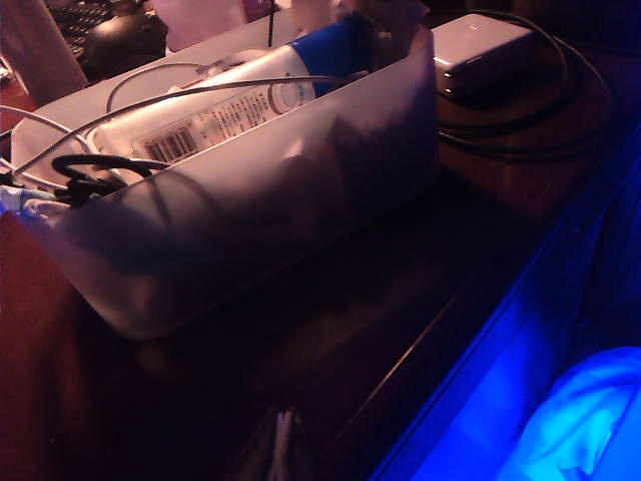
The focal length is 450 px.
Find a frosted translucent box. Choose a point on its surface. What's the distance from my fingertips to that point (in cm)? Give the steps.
Where the fingertips would meet: at (283, 416), depth ≈ 9.6 cm
Frosted translucent box: at (300, 191), depth ≈ 23.1 cm
Forward = object depth - fingertip depth = 23.1 - 9.6 = 13.5 cm
Right of the fingertips ≈ -0.4 cm
Down from the fingertips ≈ -6.1 cm
Distance = √(forward² + right² + down²) = √(13.5² + (-0.4)² + (-6.1)²) = 14.8 cm
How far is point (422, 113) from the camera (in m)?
0.24
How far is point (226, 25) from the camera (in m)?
0.48
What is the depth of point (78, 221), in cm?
18.9
